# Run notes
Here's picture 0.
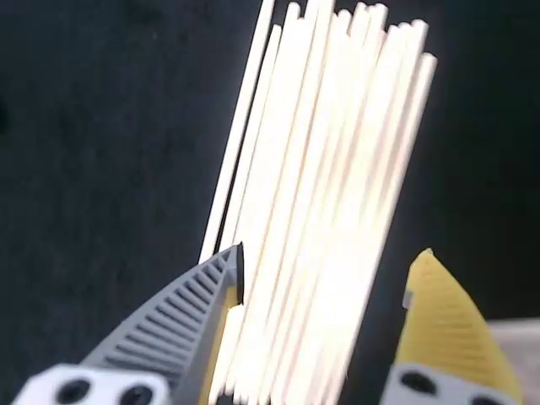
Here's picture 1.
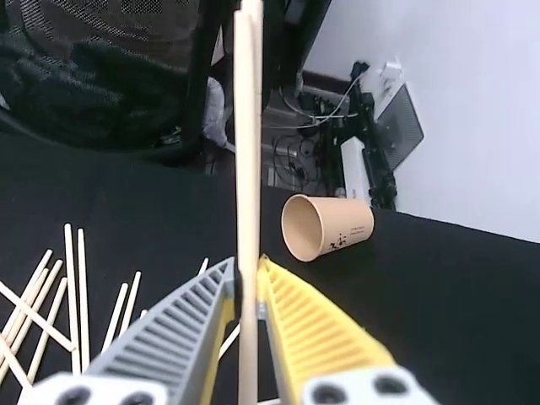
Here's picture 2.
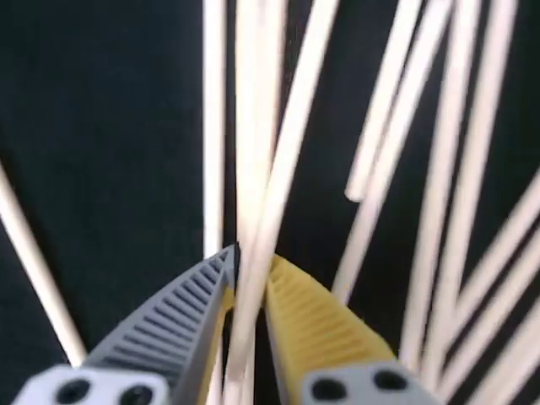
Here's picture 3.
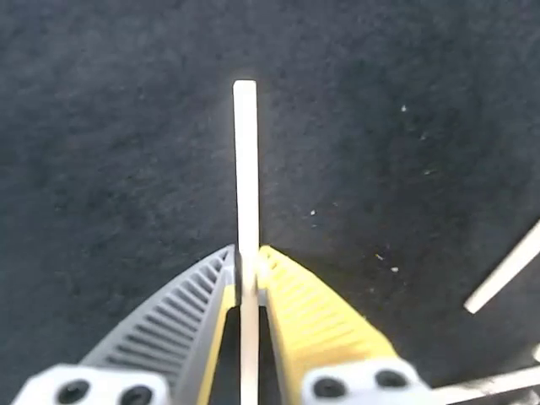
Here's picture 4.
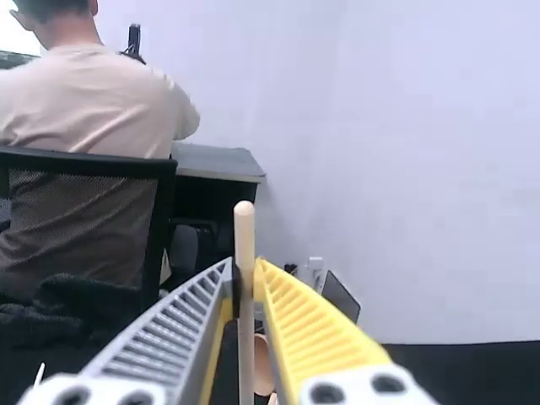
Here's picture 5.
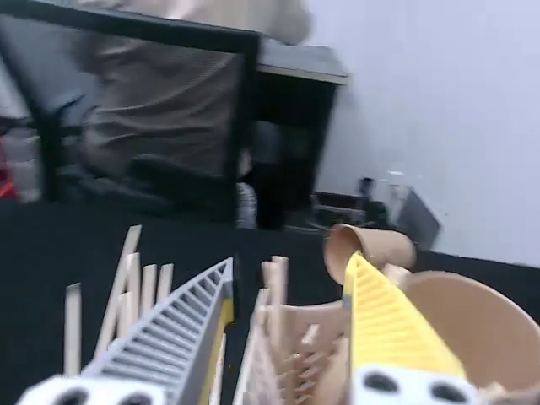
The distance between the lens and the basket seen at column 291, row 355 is 9.1 inches.
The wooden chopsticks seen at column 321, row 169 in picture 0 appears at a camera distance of 6.9 inches.
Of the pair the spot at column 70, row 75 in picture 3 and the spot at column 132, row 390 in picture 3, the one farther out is the spot at column 70, row 75 in picture 3.
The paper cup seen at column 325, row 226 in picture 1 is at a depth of 15.3 inches.
